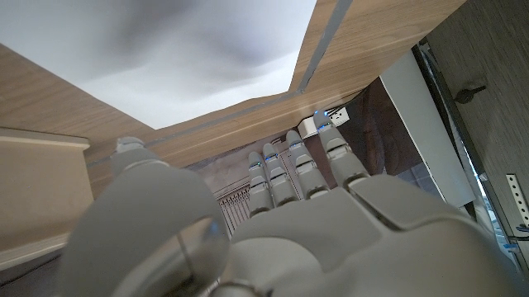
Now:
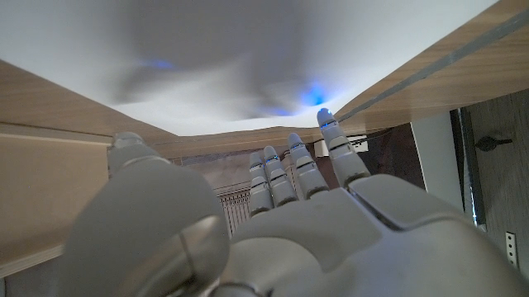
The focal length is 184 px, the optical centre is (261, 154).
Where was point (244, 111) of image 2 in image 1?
[206, 74]
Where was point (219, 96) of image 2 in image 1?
[171, 49]
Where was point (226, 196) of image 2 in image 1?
[225, 197]
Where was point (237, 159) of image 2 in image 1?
[227, 159]
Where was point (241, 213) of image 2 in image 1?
[240, 212]
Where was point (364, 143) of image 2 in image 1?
[343, 111]
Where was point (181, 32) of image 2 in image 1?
out of view
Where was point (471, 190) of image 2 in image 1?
[463, 144]
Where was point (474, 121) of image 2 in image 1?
[446, 78]
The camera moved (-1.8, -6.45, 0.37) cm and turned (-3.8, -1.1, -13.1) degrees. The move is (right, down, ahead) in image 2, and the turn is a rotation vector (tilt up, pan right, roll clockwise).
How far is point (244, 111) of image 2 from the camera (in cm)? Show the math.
Match in image 1: (206, 74)
Lens distortion: small, but non-square pixels can throw off triangulation
Depth: about 19.5 cm
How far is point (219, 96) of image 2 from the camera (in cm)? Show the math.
Match in image 1: (171, 49)
Lens distortion: small, but non-square pixels can throw off triangulation
Depth: about 14.8 cm
